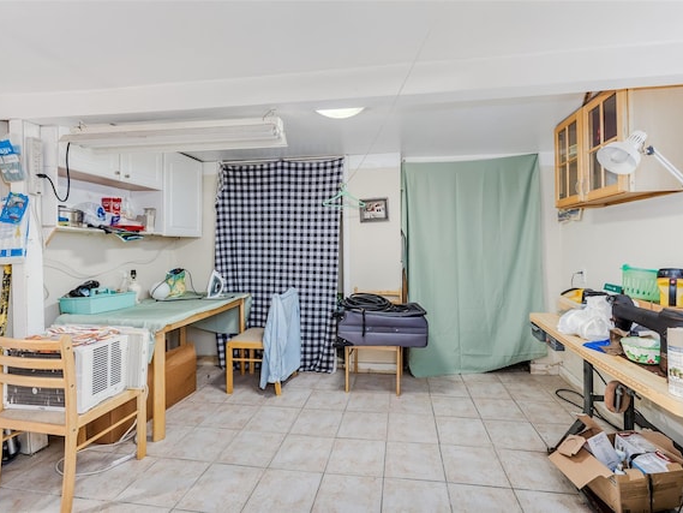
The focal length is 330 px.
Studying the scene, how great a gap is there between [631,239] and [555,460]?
144cm

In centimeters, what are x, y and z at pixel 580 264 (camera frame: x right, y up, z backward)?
(200, -7, -264)

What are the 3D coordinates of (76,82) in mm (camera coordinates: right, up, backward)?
(-1400, 925, -1819)

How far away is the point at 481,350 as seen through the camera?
3.01 metres

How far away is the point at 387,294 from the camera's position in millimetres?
3073

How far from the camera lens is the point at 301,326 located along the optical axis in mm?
3139

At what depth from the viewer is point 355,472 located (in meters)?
1.76

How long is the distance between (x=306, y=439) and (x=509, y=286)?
2.18 meters

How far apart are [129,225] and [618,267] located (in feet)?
11.5

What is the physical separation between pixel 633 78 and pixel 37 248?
3283 millimetres

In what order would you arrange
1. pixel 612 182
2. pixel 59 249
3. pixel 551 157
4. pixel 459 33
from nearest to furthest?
pixel 459 33 → pixel 612 182 → pixel 59 249 → pixel 551 157

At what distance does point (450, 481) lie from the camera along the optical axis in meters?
1.67

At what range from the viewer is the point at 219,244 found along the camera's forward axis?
3.30m

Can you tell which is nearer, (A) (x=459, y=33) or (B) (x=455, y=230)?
(A) (x=459, y=33)

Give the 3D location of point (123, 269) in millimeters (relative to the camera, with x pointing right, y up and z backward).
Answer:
(-1848, -111, -2897)

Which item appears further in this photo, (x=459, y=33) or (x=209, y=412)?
(x=209, y=412)

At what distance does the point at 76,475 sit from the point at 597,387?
342 cm

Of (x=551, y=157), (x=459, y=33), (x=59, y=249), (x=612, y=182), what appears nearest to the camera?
(x=459, y=33)

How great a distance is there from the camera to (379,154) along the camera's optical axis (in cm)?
309

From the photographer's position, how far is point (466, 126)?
2.37 metres

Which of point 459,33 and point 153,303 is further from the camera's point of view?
point 153,303

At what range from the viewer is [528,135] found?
8.29 ft

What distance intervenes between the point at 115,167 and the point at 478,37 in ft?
7.94
